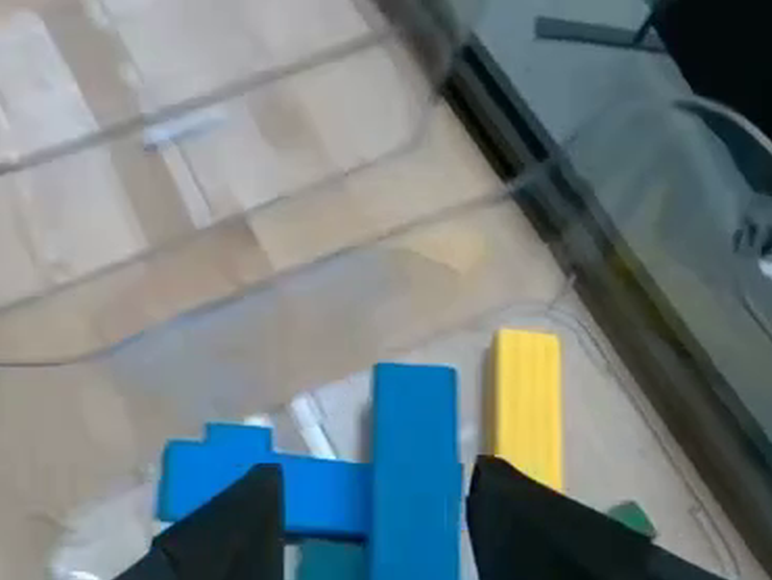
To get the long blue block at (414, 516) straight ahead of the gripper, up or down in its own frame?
down
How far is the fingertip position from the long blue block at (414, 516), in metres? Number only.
0.122
